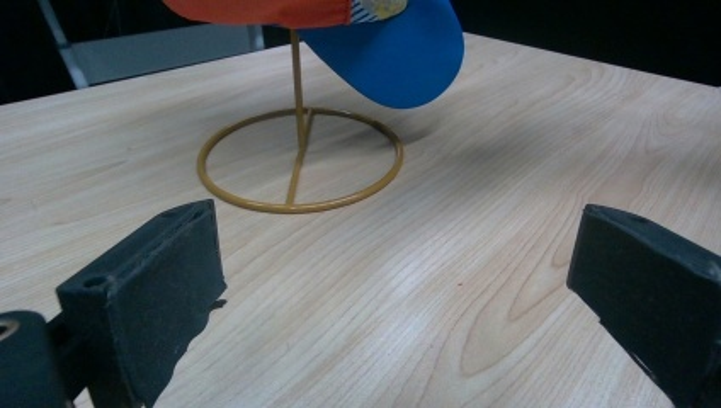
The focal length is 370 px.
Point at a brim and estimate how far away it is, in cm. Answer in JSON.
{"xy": [393, 55], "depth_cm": 26.0}
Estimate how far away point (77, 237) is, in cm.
21.8
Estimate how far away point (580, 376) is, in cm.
15.2
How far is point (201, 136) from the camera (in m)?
0.321
